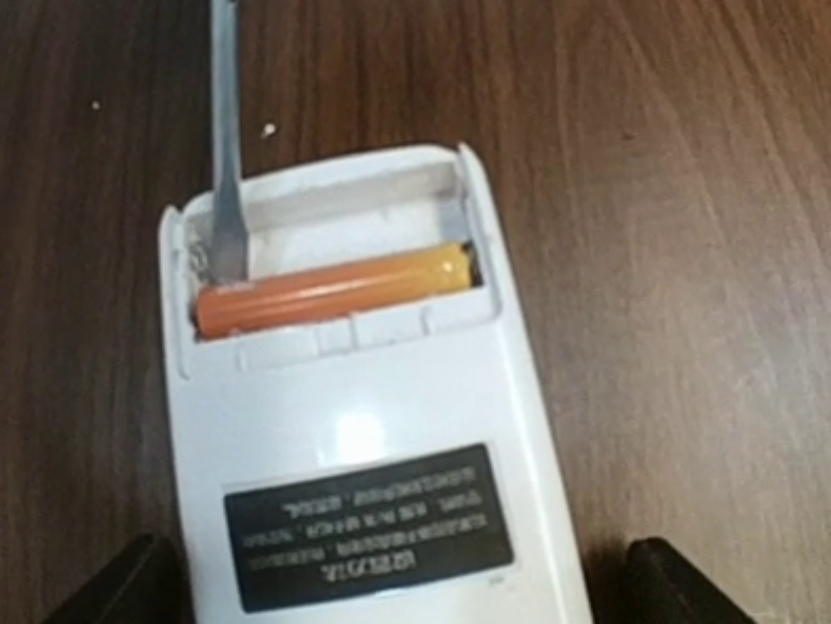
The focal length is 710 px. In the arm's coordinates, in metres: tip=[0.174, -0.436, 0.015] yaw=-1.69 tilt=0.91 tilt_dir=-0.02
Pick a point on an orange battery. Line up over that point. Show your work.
Orange battery: at (330, 294)
Spot straight below the gripper: (401, 577)
Gap right in the picture ~ -0.010 m
Gap up in the picture ~ 0.041 m
Picture right, in the arm's axes = (cos(yaw), sin(yaw)) = (cos(-1.69), sin(-1.69)) = (-0.119, -0.993)
Picture up, in the arm's axes = (-sin(yaw), cos(yaw)) = (0.993, -0.119)
Move = gap right * picture right + gap up * picture up = -0.010 * (-0.119, -0.993) + 0.041 * (0.993, -0.119) = (0.042, 0.005) m
Goal = tip + move = (0.174, -0.436) + (0.042, 0.005) = (0.216, -0.431) m
Length of the move = sqrt(0.042**2 + 0.005**2) = 0.042 m
Lined up already (within 0.02 m)? 0.042 >= 0.02, so no
